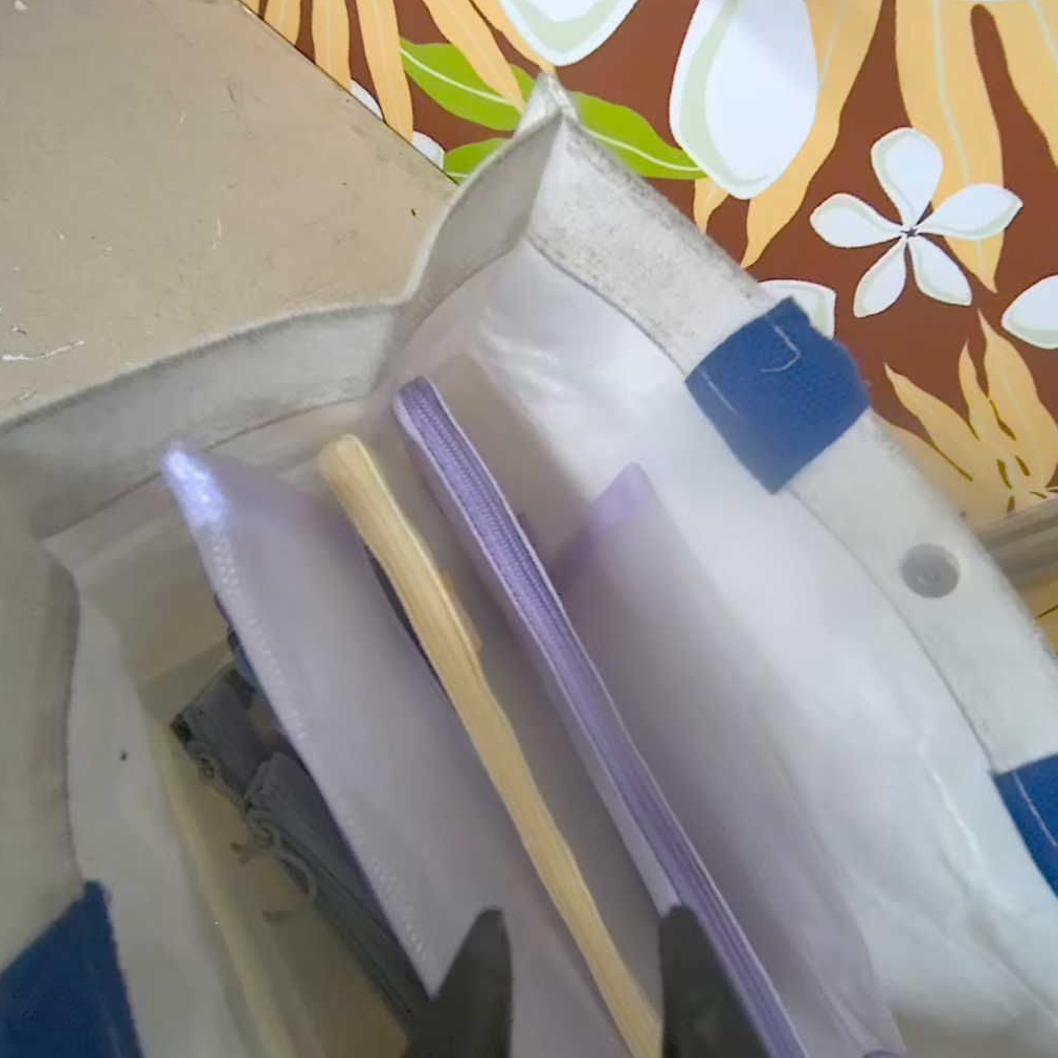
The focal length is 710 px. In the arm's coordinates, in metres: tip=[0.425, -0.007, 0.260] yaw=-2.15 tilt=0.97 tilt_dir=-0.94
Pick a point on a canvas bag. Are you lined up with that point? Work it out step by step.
Canvas bag: at (834, 597)
Going straight down, the gripper lands at: (320, 903)
Offset right in the picture: about 0.107 m
Offset up in the picture: about 0.083 m
Picture right, in the arm's axes = (cos(yaw), sin(yaw)) = (cos(-2.15), sin(-2.15)) = (-0.547, -0.837)
Picture up, in the arm's axes = (-sin(yaw), cos(yaw)) = (0.837, -0.547)
Move = offset right * picture right + offset up * picture up = 0.107 * (-0.547, -0.837) + 0.083 * (0.837, -0.547) = (0.011, -0.135) m
New position = tip + move = (0.425, -0.007) + (0.011, -0.135) = (0.436, -0.142) m
Distance to move = sqrt(0.011^2 + (-0.135)^2) = 0.135 m
Lined up (within 0.02 m)? 0.135 >= 0.02, so no
